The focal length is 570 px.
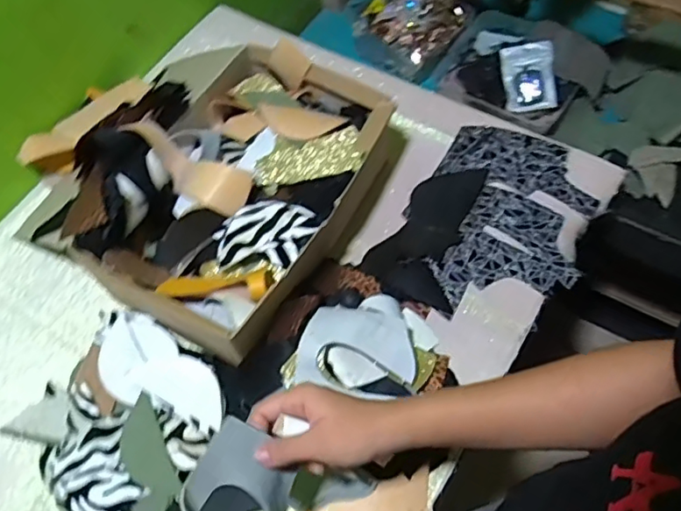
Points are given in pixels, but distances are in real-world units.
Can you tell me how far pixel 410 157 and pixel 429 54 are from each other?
283 mm

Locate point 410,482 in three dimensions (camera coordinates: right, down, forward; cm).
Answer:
(6.5, 21.2, 53.2)

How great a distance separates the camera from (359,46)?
3.128 ft

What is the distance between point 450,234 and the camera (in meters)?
0.659

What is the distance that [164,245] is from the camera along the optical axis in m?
0.662

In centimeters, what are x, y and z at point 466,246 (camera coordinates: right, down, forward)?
(14.3, -1.0, 65.2)

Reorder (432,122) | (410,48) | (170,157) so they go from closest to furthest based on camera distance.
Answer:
(170,157), (432,122), (410,48)

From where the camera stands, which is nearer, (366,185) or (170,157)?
(170,157)

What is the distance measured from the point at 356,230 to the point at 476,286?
5.94 inches

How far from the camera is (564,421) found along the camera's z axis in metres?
0.389

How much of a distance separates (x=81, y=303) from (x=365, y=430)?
1.335 ft

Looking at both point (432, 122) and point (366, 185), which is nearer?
point (366, 185)

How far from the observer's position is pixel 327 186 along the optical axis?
0.616m

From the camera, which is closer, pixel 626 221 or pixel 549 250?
pixel 549 250

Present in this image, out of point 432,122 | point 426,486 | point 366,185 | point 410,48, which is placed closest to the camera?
point 426,486

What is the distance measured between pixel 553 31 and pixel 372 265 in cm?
51.2

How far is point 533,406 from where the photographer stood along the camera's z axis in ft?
1.299

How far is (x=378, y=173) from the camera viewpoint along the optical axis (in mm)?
698

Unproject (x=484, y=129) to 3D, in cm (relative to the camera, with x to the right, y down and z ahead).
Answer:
(17.7, -15.5, 71.0)

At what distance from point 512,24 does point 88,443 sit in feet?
2.816

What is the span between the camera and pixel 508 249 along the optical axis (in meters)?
0.647

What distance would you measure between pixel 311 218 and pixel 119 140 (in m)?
0.206

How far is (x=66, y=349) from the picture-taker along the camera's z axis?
2.055ft
